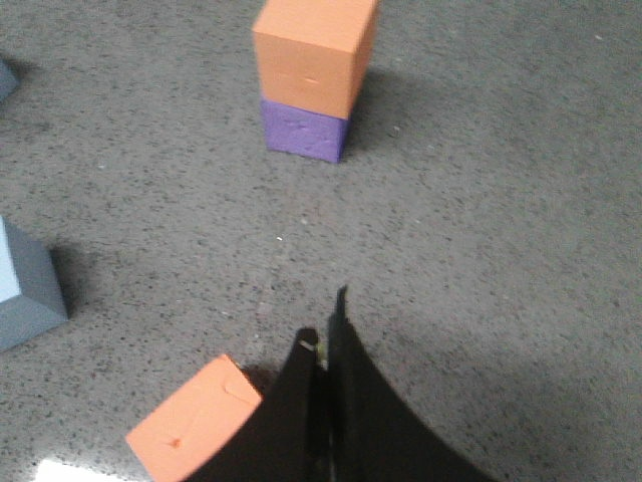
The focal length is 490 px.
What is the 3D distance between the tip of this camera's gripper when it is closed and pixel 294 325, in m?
0.223

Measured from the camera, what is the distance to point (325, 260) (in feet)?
1.171

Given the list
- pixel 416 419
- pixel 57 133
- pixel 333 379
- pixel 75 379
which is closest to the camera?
pixel 416 419

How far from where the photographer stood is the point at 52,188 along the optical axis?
15.07 inches

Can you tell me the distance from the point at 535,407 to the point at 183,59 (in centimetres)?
38.5

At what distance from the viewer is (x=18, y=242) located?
31.4 centimetres

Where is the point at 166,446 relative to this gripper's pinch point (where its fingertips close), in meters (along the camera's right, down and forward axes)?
(-0.079, 0.077, 0.134)

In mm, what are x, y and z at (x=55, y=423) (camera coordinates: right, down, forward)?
(-164, 121, 312)

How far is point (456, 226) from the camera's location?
0.368 m

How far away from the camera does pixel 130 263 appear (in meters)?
0.356

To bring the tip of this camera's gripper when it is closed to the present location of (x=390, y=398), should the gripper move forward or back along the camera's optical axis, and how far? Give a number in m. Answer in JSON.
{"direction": "back", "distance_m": 0.035}

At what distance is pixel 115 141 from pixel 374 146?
20.9 centimetres

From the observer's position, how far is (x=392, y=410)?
0.257ft

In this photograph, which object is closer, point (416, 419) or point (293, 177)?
point (416, 419)

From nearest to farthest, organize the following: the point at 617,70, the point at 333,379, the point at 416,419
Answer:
1. the point at 416,419
2. the point at 333,379
3. the point at 617,70

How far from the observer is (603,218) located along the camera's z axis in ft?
1.216

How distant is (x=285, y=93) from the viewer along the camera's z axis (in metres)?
0.330

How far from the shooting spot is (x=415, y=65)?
1.423 ft

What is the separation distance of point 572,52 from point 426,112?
0.486 ft

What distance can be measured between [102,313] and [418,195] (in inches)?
9.57

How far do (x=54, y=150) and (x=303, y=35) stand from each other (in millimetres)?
235

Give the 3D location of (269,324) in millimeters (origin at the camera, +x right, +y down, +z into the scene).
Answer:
(-33, 65, 337)

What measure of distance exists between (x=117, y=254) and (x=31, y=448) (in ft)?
0.432

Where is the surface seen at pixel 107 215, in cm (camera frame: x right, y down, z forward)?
(-15.8, -1.0, 37.3)

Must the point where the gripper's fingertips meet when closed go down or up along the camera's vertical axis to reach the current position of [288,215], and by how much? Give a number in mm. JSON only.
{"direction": "up", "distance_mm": 43}

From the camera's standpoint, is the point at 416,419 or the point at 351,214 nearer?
the point at 416,419

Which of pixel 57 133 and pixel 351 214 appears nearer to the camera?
pixel 351 214
